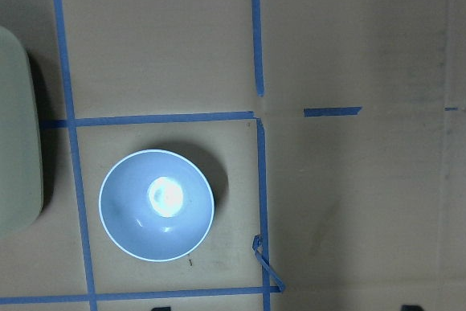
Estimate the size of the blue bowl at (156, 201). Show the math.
Physical size ≈ 13.6 cm
Opposite edges: (99, 205), (213, 205)
Size in pixels = 213 - 99 = 114 px
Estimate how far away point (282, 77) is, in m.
0.466
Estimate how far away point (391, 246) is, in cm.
50.7
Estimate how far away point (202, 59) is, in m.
0.461
